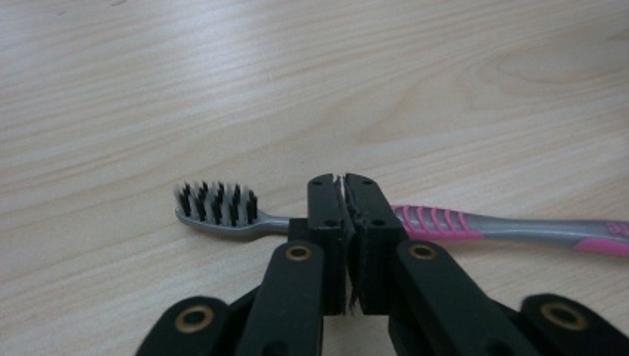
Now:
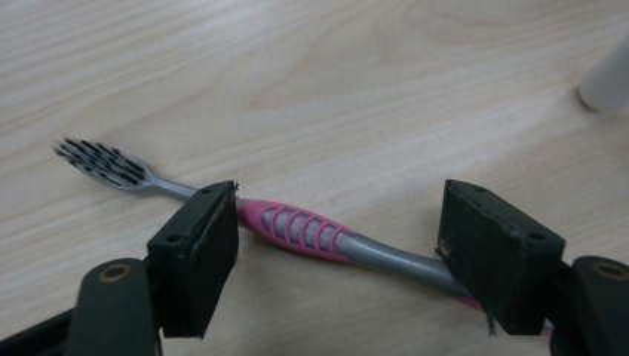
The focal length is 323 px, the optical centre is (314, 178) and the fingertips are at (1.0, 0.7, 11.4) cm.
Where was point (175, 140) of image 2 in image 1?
[293, 168]
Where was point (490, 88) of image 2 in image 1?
[567, 130]
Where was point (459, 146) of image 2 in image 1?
[554, 175]
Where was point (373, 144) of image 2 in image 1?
[478, 173]
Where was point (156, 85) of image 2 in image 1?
[268, 121]
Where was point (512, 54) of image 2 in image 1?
[577, 104]
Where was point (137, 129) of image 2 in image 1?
[254, 158]
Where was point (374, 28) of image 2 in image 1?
[456, 83]
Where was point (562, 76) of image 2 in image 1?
[624, 121]
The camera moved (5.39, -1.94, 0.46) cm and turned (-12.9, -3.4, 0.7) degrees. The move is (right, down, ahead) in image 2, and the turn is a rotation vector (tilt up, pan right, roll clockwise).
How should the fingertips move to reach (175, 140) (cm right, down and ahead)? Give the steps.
Same point in image 1: (293, 168)
Lens distortion: small
With the camera's turn undone = (293, 168) rotated by (12.9, 3.4, -0.7) degrees = (311, 94)
Disparity in x = 311 - 175 = 136 px
Pixels from centre = 311 - 314 = -3 px
Depth = (focal length × move right - pixels from centre × move ahead) / disparity = (323 × 5.39 - (-3) × 0.46) / 136 = (1740.97 - (-1.38)) / 136 = 1742.35 / 136 = 12.8 cm
Right of the camera = (x - centre x) × depth / focal length = (175 - 314) × 12.8 / 323 = -5.5 cm
Down from the camera = (y - centre y) × depth / focal length = (140 - 178) × 12.8 / 323 = -1.5 cm
From the fingertips = (right, down, depth) - fingertips = (-5.5, -1.5, 12.8) - (1.0, 0.7, 11.4) = (-6.5, -2.2, 1.4) cm
Is that point where the fingertips would close? no
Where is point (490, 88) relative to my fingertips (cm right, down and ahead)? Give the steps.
Same point in image 1: (567, 130)
Lens distortion: small
With the camera's turn undone = (567, 130) rotated by (12.9, 3.4, -0.7) degrees = (617, 43)
Disparity in x = 617 - 490 = 127 px
Pixels from centre = 617 - 314 = 303 px
Depth = (focal length × move right - pixels from centre × move ahead) / disparity = (323 × 5.39 - 303 × 0.46) / 127 = (1740.97 - 139.38) / 127 = 1601.59 / 127 = 12.6 cm
Right of the camera = (x - centre x) × depth / focal length = (490 - 314) × 12.6 / 323 = 6.9 cm
Down from the camera = (y - centre y) × depth / focal length = (88 - 178) × 12.6 / 323 = -3.5 cm
From the fingertips = (right, down, depth) - fingertips = (6.9, -3.5, 12.6) - (1.0, 0.7, 11.4) = (5.9, -4.2, 1.2) cm
Is that point where the fingertips would close? no
